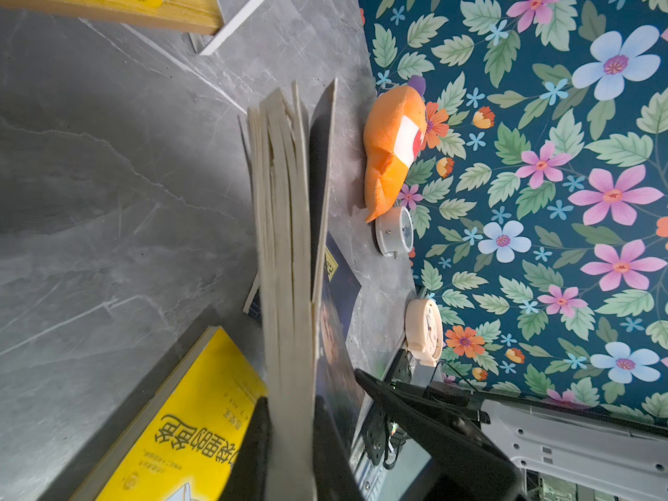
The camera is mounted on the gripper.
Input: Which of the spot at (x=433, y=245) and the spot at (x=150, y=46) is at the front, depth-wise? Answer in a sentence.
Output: The spot at (x=150, y=46) is closest.
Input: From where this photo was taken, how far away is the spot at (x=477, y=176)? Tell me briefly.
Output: 24.8 inches from the camera.
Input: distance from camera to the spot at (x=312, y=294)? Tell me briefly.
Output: Approximately 3.3 inches.
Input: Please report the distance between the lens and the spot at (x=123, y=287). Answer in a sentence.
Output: The depth is 7.0 inches.
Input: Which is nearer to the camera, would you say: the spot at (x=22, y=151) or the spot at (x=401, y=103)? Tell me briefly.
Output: Going with the spot at (x=22, y=151).
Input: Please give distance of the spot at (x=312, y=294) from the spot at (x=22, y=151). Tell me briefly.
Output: Somewhere around 7.6 inches.
